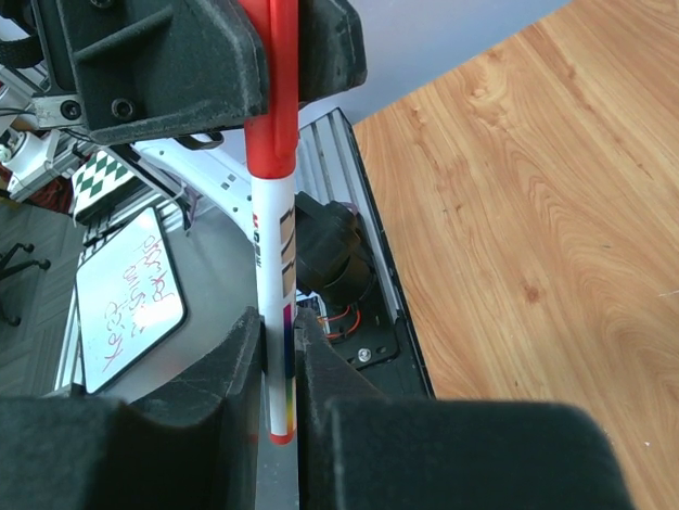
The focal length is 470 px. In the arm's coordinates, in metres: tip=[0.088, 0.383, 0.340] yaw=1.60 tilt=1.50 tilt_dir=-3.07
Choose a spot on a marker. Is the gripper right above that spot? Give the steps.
Marker: pixel (271, 130)
Going straight down, the gripper lands at: (491, 482)
Offset right in the image ≈ 0.037 m (measured parallel to the ground, though from here the point appears left of the landing spot)
Offset up in the image ≈ 0.003 m
Image right, in the arm's axes = (cos(yaw), sin(yaw)) = (cos(1.60), sin(1.60)) = (-0.029, 1.000)
Image up, in the arm's axes = (-sin(yaw), cos(yaw)) = (-1.000, -0.029)
Move = offset right · image right + offset up · image up = 0.037 · (-0.029, 1.000) + 0.003 · (-1.000, -0.029) = (-0.004, 0.037) m
New position = tip + move = (0.088, 0.383) + (-0.004, 0.037) = (0.084, 0.420) m
Length of the move = √((-0.004)² + 0.037²) = 0.037 m
Lined up (within 0.02 m)? 0.037 ≥ 0.02, so no
